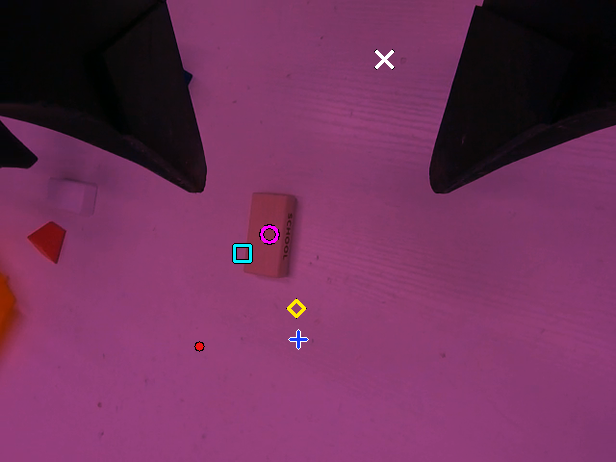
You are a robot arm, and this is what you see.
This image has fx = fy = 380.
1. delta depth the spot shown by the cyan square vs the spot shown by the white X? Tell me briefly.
Roughly 0.044m.
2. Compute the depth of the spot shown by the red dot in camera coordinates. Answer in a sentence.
It's roughly 0.308m from the lens.
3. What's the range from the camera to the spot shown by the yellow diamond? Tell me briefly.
0.271m from the camera.
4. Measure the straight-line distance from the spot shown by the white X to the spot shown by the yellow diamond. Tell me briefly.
About 0.182m, straight-line.
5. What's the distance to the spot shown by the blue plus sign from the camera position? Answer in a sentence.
I'd estimate 0.269m.
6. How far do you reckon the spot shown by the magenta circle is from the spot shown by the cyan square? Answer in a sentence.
That's roughly 0.038m.
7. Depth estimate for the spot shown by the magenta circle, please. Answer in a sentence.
I'd estimate 0.268m.
